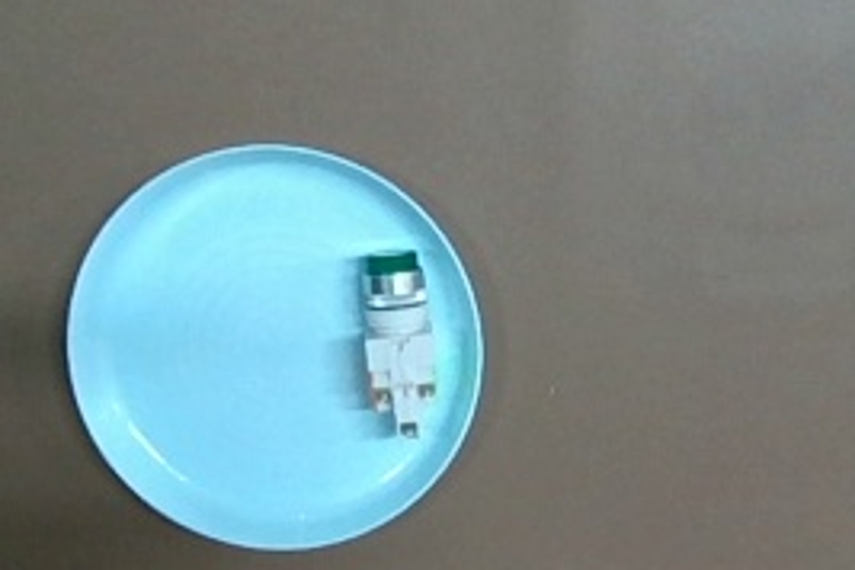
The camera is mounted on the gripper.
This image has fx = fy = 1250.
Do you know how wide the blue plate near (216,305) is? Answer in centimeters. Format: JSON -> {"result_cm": 18.6}
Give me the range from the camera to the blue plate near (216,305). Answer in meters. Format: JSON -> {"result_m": 0.565}
